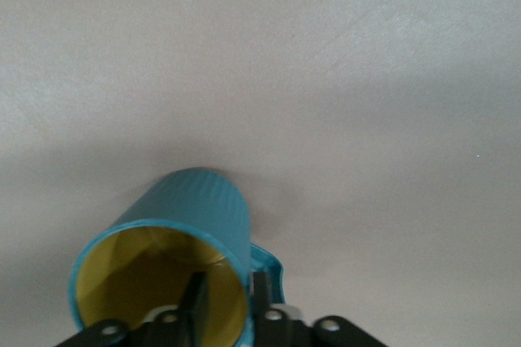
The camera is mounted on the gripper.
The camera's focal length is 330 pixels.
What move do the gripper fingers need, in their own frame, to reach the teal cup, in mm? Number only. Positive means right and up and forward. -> -16, +36, -14
